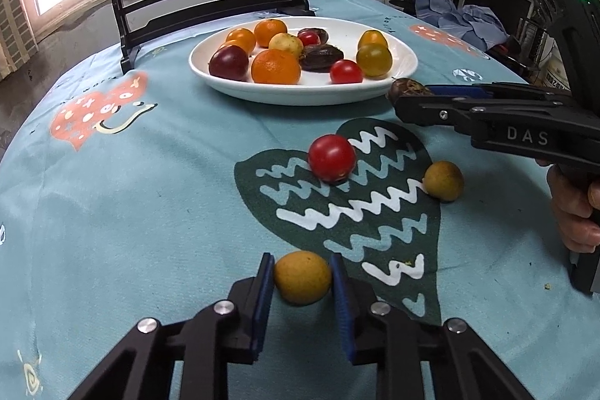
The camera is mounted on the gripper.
With respect to the small yellow-orange fruit at column 301, row 278, where is the plate at column 234, row 85 in depth from the camera: closer or farther?
Farther
The red tomato at column 331, row 158 doesn't move. Which way, right or left, does the plate at column 234, row 85 need to travel in the image to reach it?
Right
Is the red tomato at column 331, row 158 narrow enough for a parallel gripper with a 1 cm stroke? Yes or no?
No
Work out the camera-relative left/right, up/down and forward/back move that takes the small yellow-orange fruit at column 301, row 278 to the spot where the red tomato at column 331, row 158 is. In centimetres, please.
Right 1.8 cm, up 5.7 cm and forward 4.7 cm
Regarding the picture, is the plate at column 234, row 85 down or up from the red tomato at column 331, row 158?
Up
